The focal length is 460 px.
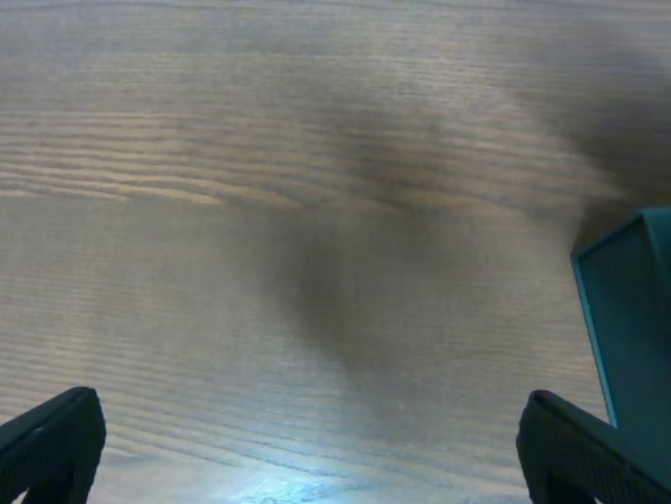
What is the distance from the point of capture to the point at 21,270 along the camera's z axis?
1.078 feet

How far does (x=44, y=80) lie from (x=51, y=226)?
14.5 centimetres

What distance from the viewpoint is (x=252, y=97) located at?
0.373 m

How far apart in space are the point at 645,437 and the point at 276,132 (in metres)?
0.309

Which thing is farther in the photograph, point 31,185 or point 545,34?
point 545,34

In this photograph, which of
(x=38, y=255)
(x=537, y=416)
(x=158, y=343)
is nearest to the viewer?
(x=537, y=416)

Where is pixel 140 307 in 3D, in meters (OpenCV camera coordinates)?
(-0.141, 0.040, 0.318)

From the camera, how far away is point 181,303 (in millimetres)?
318

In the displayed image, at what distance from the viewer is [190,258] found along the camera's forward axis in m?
0.329

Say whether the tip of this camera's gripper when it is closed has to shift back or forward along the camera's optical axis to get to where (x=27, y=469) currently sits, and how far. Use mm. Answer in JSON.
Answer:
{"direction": "back", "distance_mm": 26}

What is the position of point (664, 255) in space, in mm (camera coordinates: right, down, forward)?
(150, 2, 215)

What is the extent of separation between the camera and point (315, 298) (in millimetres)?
317

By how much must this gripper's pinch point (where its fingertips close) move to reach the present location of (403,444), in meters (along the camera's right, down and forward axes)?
(0.049, 0.087, 0.192)

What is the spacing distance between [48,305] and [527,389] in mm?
338

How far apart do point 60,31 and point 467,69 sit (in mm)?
367

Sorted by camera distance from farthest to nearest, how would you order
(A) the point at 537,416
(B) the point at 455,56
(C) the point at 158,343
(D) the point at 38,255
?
(B) the point at 455,56 → (D) the point at 38,255 → (C) the point at 158,343 → (A) the point at 537,416

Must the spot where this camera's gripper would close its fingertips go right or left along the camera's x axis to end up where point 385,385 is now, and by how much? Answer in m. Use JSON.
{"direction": "right", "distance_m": 0.039}

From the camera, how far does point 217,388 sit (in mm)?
299

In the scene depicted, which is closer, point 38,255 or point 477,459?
point 477,459

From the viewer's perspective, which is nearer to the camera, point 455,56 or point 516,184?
point 516,184

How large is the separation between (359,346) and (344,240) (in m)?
0.076

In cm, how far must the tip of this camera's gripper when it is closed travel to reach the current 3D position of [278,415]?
21.3

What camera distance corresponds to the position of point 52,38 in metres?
0.401

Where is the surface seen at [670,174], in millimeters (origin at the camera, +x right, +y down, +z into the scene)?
(241, -56, 341)

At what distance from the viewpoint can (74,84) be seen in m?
0.383

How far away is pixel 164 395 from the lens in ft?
0.978

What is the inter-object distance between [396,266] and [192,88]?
22.8 cm
